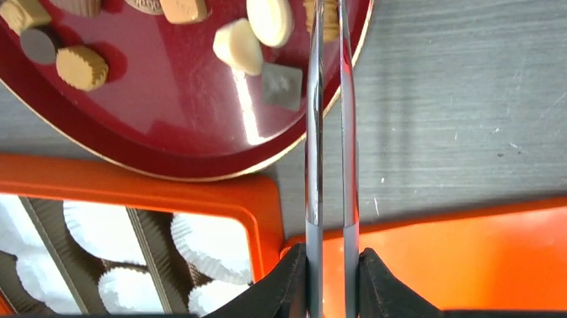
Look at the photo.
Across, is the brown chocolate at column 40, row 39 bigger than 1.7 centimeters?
Yes.
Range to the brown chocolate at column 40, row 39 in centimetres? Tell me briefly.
Close to 25 centimeters.
